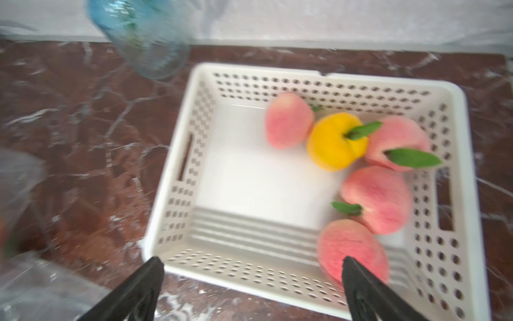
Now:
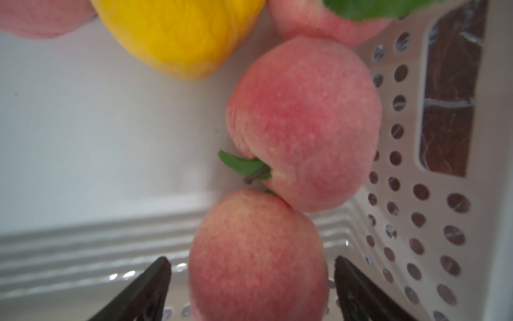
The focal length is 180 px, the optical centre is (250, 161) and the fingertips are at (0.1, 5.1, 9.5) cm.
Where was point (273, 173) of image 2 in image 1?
[364, 209]
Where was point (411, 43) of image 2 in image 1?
[426, 175]
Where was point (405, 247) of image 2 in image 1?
[437, 273]
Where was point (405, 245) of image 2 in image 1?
[436, 272]
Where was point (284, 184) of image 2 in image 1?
[368, 213]
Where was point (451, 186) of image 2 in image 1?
[451, 236]
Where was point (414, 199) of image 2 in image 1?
[437, 244]
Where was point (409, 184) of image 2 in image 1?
[434, 237]
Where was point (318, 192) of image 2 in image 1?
[385, 218]
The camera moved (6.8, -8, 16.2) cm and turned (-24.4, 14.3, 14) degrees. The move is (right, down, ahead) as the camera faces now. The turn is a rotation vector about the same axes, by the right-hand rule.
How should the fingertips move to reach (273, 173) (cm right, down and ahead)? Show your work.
Match in image 1: (364, 209)
Lens distortion: small, but non-square pixels can throw off triangulation
Depth: about 8.4 cm
Right of the camera = (x - centre x) * depth / focal length = (273 - 250) * 8.4 / 180 = 1.1 cm
Down from the camera = (y - centre y) * depth / focal length = (173 - 161) * 8.4 / 180 = 0.6 cm
Offset = (right, down, depth) - fingertips = (1.1, 0.6, 8.4) - (0.1, 5.1, 9.5) = (1.0, -4.5, -1.1) cm
Would the fingertips close on that exact spot? no
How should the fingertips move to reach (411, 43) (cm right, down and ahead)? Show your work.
Match in image 1: (426, 175)
Lens distortion: small
With the camera's turn undone = (426, 175) rotated by (24.4, -14.3, -14) degrees = (356, 65)
Shift in x = 356 - 411 = -55 px
Pixels from centre = 356 - 250 = 106 px
Depth = (focal length * move right - pixels from centre * move ahead) / shift = (180 * 6.8 - 106 * 16.2) / (-55) = (1224 - 1717.2) / (-55) = -493.2 / (-55) = 9.0 cm
Right of the camera: about 8.0 cm
Down from the camera: about -5.5 cm
Offset = (right, down, depth) - fingertips = (8.0, -5.5, 9.0) - (0.1, 5.1, 9.5) = (7.9, -10.6, -0.5) cm
Would the fingertips close on that exact spot? no
